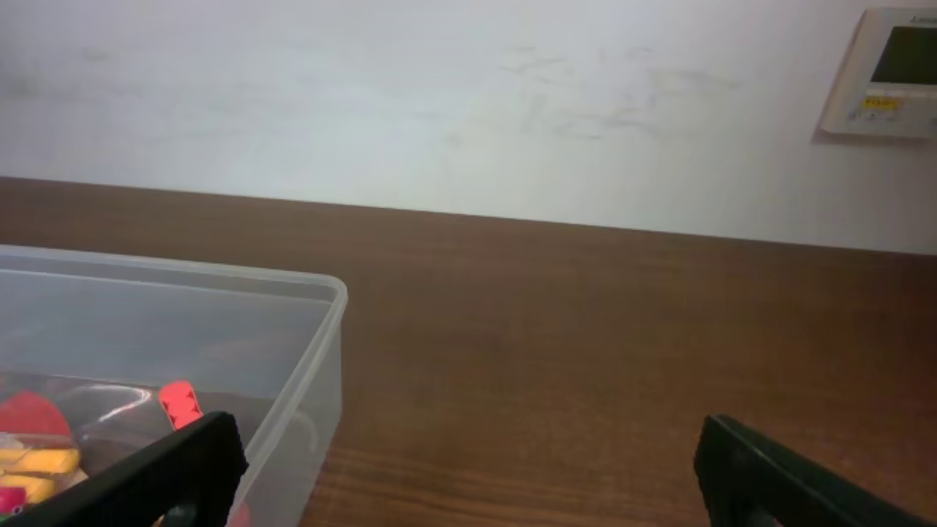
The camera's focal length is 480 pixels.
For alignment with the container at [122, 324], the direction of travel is left.
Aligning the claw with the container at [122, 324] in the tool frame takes 228 mm left and 96 mm down.
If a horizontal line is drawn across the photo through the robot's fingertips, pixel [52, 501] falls below it.
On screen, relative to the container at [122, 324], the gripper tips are lower.
